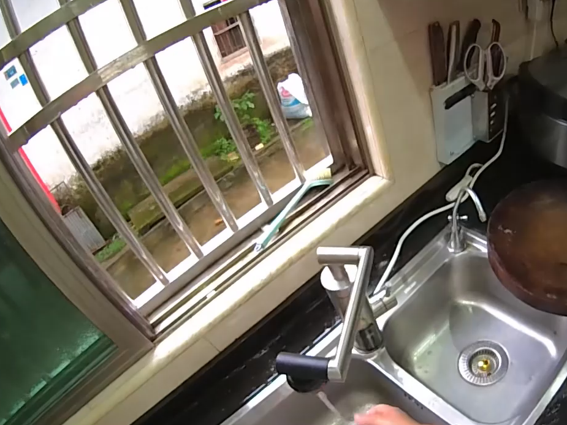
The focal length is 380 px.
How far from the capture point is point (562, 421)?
0.377 m

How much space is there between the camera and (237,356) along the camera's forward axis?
693 mm

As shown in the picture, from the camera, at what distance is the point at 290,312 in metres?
0.737

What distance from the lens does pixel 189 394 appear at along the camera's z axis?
2.147 feet

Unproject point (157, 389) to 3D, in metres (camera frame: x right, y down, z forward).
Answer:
(-0.248, 0.318, 0.617)

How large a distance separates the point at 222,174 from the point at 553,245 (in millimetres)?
3886

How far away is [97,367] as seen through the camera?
23.27 inches

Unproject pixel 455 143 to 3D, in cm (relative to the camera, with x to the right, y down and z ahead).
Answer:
(38.6, -15.8, 78.4)

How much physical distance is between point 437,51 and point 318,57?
24.2 centimetres

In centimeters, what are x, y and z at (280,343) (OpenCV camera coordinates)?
(-1.4, 26.1, 72.8)

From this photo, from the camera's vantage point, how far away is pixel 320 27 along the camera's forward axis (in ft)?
2.107

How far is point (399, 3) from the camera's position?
58.3 cm

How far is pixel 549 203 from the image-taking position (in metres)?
0.644

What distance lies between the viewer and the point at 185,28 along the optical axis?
59.3cm
